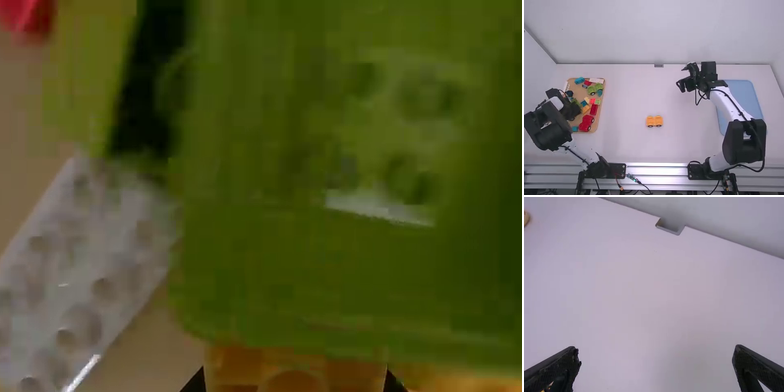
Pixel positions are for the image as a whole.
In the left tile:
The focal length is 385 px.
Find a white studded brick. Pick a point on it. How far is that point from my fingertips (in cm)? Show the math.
Where the fingertips would meet: at (288, 379), depth ≈ 9.5 cm
White studded brick: at (72, 286), depth ≈ 9.8 cm
Forward = object depth − fingertip depth = 9.8 − 9.5 = 0.3 cm
Right of the fingertips ≈ -5.6 cm
Down from the fingertips ≈ -2.3 cm
Total distance = √(forward² + right² + down²) = √(0.3² + (-5.6)² + (-2.3)²) = 6.1 cm
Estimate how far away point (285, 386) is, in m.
0.07
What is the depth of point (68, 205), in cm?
9.3
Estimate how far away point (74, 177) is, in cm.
9.1
